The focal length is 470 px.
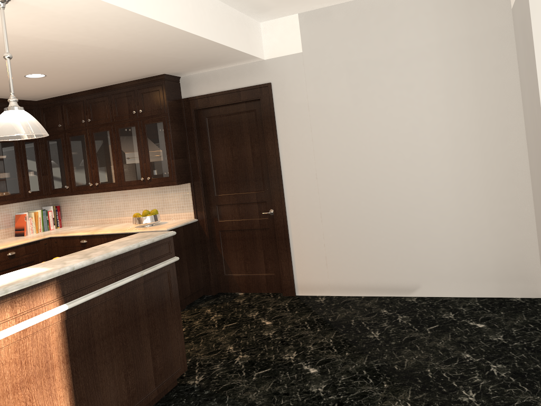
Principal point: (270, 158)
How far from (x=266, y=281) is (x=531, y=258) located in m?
2.68

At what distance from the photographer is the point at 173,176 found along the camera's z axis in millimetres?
5258

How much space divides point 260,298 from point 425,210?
2.00 m

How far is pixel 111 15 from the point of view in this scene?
10.1 feet

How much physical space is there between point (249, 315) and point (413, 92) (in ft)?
8.90

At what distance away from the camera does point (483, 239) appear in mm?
4335

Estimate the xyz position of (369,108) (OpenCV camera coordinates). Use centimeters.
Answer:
(99, -51, 467)

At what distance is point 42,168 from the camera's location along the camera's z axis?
5.98m

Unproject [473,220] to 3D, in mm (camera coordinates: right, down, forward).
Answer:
(1898, 572, 4359)

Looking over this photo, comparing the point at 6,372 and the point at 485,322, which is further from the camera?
the point at 485,322

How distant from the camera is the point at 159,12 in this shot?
3342 mm

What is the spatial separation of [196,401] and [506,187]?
10.4 feet

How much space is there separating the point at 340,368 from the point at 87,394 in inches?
66.5

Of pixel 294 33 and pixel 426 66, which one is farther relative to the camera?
pixel 294 33

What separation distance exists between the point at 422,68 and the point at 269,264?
8.75 feet

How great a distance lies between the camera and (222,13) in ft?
14.0

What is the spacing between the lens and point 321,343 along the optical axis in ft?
12.3

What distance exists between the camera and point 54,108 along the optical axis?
19.3 ft

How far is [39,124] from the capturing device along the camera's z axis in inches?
102

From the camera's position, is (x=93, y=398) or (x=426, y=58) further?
(x=426, y=58)

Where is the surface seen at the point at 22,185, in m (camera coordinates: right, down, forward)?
(-3.02, 0.32, 5.68)

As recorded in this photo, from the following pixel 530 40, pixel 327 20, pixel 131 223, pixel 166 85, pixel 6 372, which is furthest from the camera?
pixel 131 223

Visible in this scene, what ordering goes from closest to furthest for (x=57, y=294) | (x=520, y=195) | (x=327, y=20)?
(x=57, y=294)
(x=520, y=195)
(x=327, y=20)
